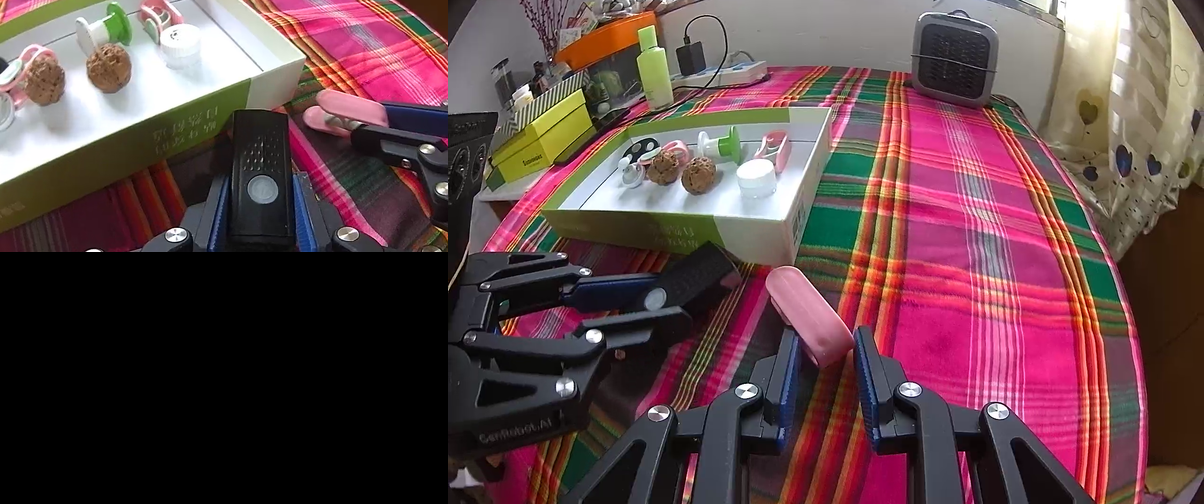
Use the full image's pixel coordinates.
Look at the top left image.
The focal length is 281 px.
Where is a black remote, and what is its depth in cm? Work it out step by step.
Position in the image: (260, 177)
Endpoints: (231, 177), (291, 177)
Span in the image = 291 − 231 = 60 px
True span ≈ 2.5 cm
Distance from the camera = focal length × true span / span in the image = 281 × 2.5 / 60 = 11.7 cm
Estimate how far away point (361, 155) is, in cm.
15.6
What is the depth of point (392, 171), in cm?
15.1
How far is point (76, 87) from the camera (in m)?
0.153
